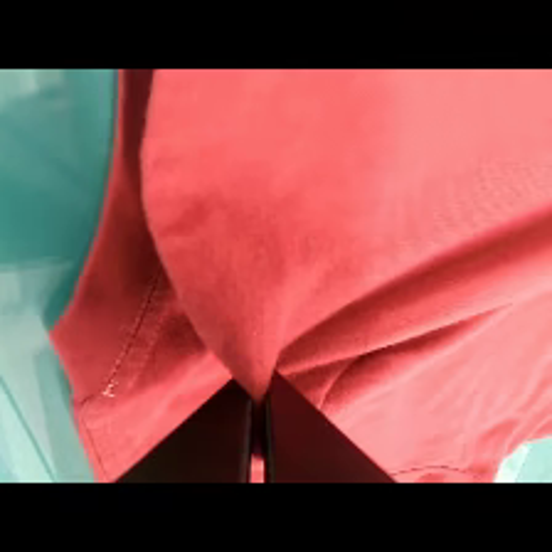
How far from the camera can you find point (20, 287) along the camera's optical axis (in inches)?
6.58

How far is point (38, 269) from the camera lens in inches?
6.50

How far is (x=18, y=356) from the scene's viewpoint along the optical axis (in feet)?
0.592

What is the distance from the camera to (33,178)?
15.1 cm

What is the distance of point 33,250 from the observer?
0.162 m

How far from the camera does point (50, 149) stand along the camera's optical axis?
148mm

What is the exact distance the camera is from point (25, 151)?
14.7 cm

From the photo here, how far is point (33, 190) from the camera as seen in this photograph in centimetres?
15.3

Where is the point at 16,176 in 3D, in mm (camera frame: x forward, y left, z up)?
(150, 61, 28)

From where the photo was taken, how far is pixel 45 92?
142mm
